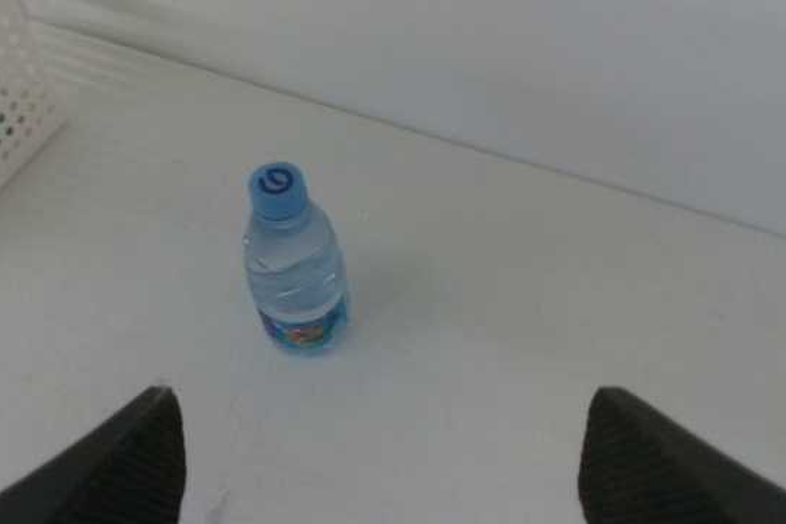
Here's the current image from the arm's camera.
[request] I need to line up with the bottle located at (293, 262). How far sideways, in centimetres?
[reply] 3.8 cm left to line up with the bottle located at (293, 262).
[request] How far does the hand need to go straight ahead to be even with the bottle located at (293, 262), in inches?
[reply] 10.6 in.
